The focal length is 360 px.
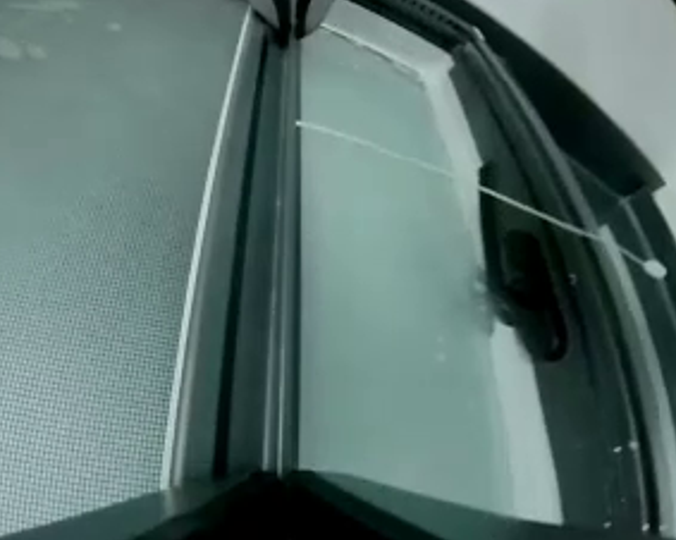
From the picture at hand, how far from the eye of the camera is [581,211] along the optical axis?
30.8cm

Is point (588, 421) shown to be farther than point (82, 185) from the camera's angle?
Yes

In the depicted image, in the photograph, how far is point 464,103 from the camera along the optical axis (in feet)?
1.472

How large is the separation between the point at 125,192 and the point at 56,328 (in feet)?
0.305

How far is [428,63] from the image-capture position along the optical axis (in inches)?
19.10

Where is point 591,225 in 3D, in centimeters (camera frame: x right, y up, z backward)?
(23.1, 4.3, -30.5)

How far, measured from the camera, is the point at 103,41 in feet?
0.807

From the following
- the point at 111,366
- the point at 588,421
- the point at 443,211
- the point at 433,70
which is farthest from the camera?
the point at 433,70

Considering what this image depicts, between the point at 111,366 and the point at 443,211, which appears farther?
the point at 443,211

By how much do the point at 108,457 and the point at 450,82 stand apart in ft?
1.838

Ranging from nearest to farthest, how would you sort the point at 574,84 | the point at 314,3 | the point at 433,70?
1. the point at 314,3
2. the point at 433,70
3. the point at 574,84

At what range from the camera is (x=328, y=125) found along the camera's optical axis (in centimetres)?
32.2

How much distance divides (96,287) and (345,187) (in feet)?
0.648

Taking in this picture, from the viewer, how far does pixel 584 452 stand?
0.766ft

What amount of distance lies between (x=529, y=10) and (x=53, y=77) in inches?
25.02

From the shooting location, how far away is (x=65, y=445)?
120mm

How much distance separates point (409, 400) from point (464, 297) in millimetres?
113

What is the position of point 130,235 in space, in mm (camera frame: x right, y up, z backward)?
(-116, 22, -183)

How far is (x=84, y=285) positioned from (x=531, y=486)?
333mm

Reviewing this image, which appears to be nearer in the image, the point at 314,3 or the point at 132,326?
the point at 132,326

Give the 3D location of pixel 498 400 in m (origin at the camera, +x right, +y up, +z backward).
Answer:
(0.127, -0.098, -0.264)

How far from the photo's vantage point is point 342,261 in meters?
0.250

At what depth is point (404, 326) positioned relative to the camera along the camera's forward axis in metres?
0.250
